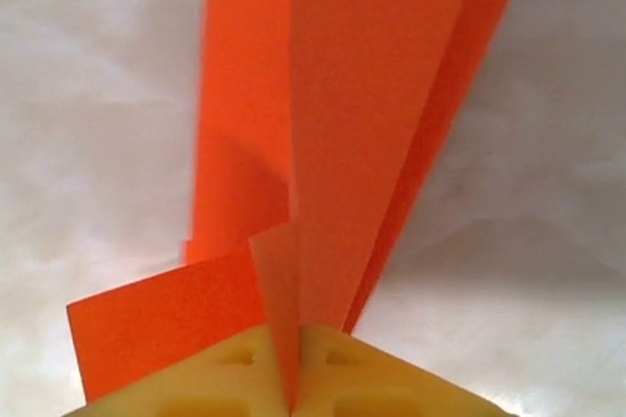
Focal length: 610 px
Query: Please report the left/right offset of the paper plane at pixel (382,47) from the gripper. Measure in meters.
Result: Right: 0.019 m
Query: How far forward is the paper plane at pixel (382,47), measured from the fingertips along where the gripper points?
1: 0.151 m 2: 0.089 m 3: 0.053 m 4: 0.031 m
Result: 3
